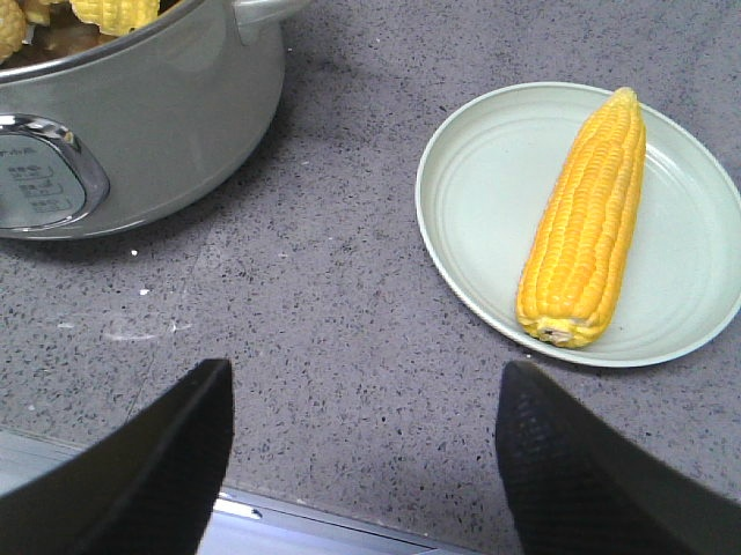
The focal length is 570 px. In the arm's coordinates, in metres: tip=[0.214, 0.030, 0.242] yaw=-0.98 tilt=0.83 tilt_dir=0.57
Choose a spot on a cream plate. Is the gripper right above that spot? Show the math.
Cream plate: at (490, 167)
Going straight down, the gripper lands at: (355, 483)
Error right in the image ≈ 0.084 m
Error up in the image ≈ 0.193 m
Image right, in the arm's axes = (cos(yaw), sin(yaw)) = (cos(-0.98), sin(-0.98)) = (0.557, -0.830)
Image up, in the arm's axes = (-sin(yaw), cos(yaw)) = (0.830, 0.557)
Move = error right * image right + error up * image up = 0.084 * (0.557, -0.830) + 0.193 * (0.830, 0.557) = (0.207, 0.038) m
Goal = tip + move = (0.214, 0.030) + (0.207, 0.038) = (0.421, 0.068) m
Length of the move = sqrt(0.207^2 + 0.038^2) = 0.210 m
Lined up (within 0.02 m)? 0.210 >= 0.02, so no
